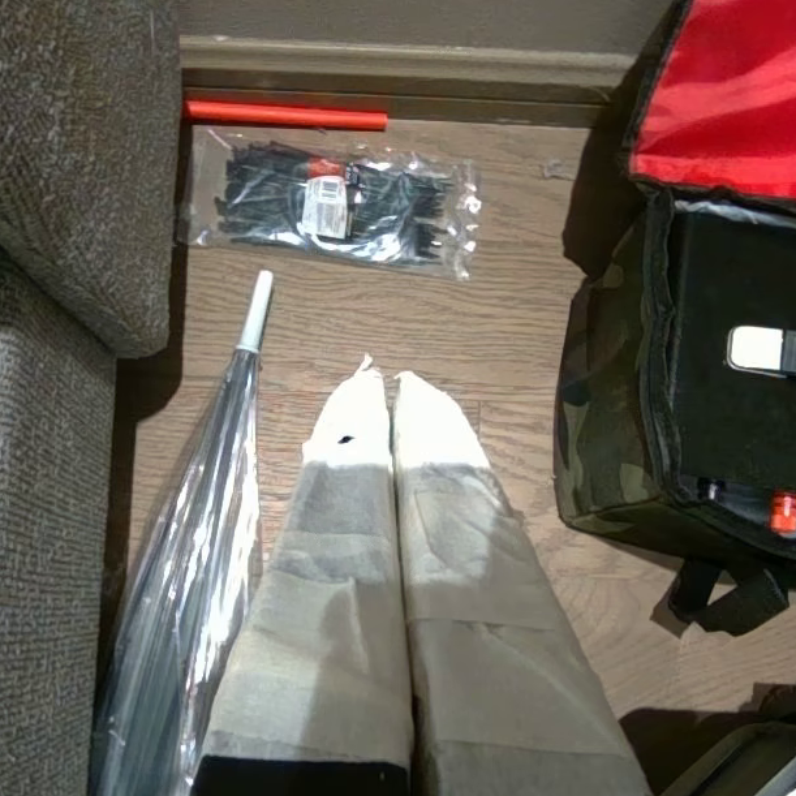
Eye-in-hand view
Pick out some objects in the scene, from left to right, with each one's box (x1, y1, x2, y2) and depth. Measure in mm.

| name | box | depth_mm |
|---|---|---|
| black cable tie pack | [182, 126, 479, 280] | 698 |
| red stick | [185, 99, 387, 132] | 705 |

